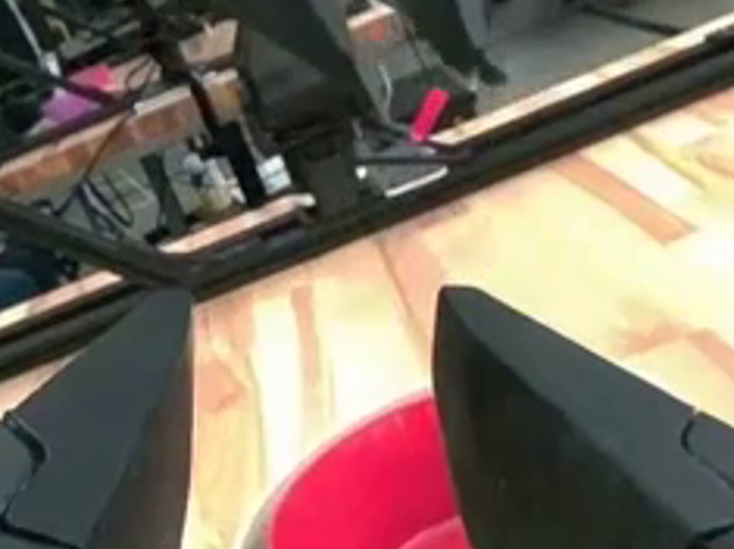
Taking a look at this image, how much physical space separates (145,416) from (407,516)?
0.29 m

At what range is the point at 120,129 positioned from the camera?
171.4cm

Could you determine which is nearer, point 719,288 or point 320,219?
point 719,288

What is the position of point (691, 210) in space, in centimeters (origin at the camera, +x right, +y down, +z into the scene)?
(18.5, -3.9, 61.7)

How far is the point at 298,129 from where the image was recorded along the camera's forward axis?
0.74 m

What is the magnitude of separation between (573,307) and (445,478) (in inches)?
8.62

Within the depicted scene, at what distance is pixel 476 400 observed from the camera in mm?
97

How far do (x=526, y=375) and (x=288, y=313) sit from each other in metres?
0.61

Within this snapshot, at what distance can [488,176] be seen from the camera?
78.1 cm

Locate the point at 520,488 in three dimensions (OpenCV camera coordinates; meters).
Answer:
(0.012, 0.017, 0.089)

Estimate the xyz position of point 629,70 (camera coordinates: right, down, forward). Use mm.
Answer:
(208, -166, 840)

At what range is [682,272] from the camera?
21.85 inches

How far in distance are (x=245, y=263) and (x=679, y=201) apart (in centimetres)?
31.5

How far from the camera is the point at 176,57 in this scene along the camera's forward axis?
5.933ft

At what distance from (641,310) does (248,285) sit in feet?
1.09

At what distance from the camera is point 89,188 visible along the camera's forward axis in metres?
1.77

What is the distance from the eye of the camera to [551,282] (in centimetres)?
59.8

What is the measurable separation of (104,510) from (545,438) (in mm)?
36

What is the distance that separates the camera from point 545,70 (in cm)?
363.1
